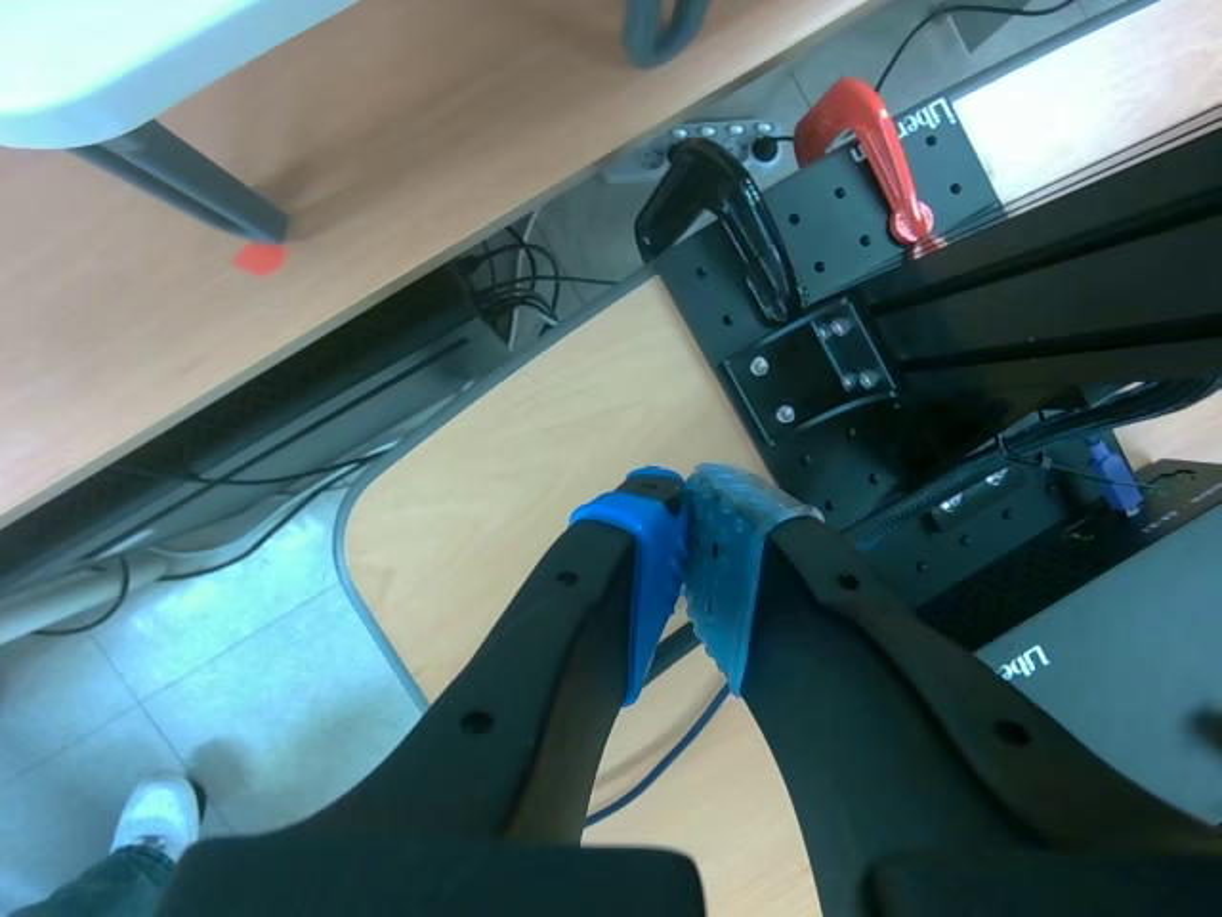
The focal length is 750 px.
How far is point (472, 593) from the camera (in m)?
0.43
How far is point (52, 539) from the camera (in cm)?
57.6
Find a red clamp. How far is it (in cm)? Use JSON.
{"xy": [850, 106], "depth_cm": 40.9}
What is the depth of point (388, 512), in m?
0.42
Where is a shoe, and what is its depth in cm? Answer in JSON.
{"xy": [163, 810], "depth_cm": 105.1}
